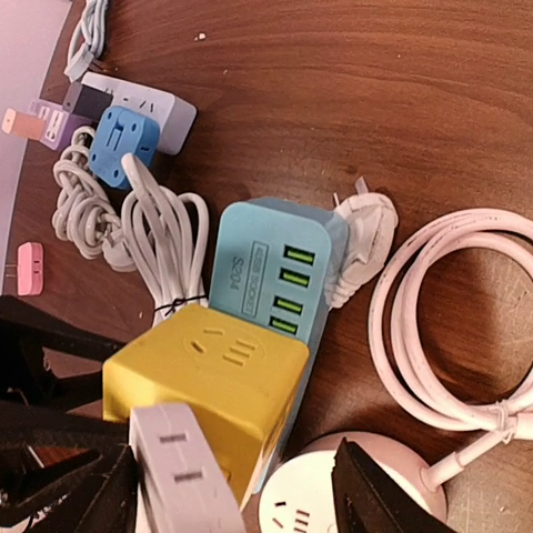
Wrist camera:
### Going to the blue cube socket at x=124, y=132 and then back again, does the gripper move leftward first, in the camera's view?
Yes

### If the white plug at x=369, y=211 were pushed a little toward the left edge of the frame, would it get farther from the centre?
No

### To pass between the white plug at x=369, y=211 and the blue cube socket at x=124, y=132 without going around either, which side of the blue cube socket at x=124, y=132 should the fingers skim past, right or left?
Right

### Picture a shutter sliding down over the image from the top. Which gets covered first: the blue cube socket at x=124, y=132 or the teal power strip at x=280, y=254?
The blue cube socket

